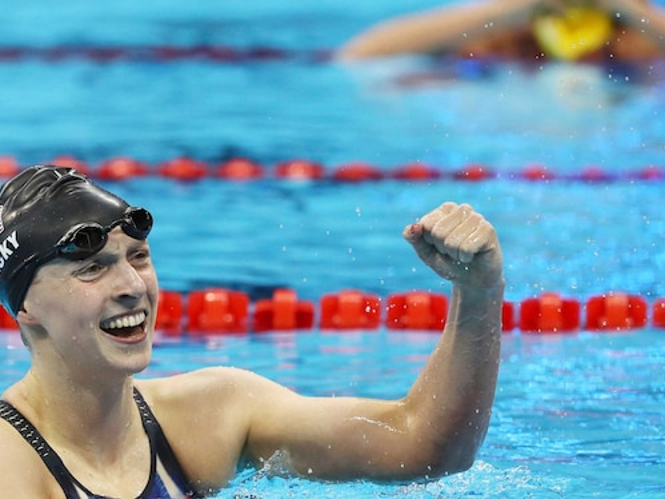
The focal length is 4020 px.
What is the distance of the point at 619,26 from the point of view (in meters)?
16.3

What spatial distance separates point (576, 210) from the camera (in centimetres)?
1278

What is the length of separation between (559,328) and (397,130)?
4.40 m

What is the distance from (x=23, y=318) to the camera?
6698 millimetres

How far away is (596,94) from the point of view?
15.9 metres

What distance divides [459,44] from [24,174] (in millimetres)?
9840

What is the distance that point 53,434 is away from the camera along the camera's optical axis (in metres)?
6.73

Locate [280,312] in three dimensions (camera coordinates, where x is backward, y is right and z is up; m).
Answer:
(-10.62, -0.14, -0.17)

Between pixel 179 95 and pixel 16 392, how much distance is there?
30.1ft

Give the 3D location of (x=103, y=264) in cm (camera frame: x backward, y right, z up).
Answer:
(-653, -37, -2)

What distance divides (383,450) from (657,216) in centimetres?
570

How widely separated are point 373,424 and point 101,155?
7264mm

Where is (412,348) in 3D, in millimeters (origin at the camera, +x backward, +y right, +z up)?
(-10289, 205, -254)

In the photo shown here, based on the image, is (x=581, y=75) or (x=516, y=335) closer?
(x=516, y=335)

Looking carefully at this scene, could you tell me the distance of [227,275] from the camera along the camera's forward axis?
447 inches

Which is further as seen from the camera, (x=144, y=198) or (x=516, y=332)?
(x=144, y=198)

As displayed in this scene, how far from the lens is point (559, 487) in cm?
787

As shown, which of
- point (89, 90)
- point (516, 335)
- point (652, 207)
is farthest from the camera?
point (89, 90)

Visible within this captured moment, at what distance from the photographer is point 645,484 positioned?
7.95 m

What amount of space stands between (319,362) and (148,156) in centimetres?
417

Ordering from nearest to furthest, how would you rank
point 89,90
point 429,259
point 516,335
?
point 429,259, point 516,335, point 89,90

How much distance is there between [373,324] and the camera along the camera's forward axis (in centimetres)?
1065

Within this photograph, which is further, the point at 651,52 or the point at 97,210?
the point at 651,52
